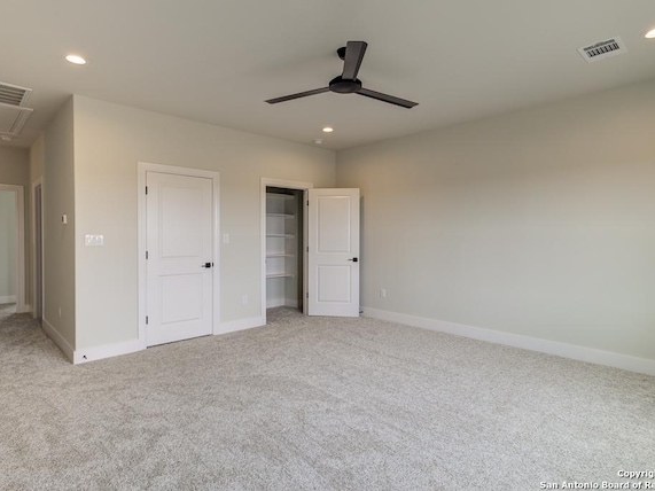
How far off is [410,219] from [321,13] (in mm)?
3394

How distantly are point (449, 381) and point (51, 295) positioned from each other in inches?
189

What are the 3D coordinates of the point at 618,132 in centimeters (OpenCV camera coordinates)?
(281, -109, 353)

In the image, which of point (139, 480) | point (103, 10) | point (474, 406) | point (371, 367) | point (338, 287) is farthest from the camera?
point (338, 287)

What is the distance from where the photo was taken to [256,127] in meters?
4.85

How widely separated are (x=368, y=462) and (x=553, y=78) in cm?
352

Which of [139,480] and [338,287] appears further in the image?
[338,287]

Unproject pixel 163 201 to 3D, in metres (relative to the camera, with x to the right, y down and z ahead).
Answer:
(-1.94, -0.52, 4.32)

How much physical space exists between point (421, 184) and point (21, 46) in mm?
4405

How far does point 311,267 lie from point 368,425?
11.5ft

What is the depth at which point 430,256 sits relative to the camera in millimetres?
5053

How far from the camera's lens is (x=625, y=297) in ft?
11.5

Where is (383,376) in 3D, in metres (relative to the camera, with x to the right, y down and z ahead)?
(0.51, 1.20, 3.33)

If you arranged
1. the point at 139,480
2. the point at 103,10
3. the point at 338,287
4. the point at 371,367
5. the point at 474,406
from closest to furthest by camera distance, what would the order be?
the point at 139,480 → the point at 103,10 → the point at 474,406 → the point at 371,367 → the point at 338,287

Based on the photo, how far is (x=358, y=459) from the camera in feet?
6.92

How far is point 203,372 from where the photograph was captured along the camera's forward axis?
11.3 feet

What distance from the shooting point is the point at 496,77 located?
10.8ft

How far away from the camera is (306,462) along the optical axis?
2.08m

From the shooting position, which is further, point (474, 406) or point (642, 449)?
point (474, 406)

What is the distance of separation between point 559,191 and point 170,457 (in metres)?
4.24

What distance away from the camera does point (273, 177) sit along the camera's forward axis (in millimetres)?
5370

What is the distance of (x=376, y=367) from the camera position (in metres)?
3.56

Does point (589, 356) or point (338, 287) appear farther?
point (338, 287)
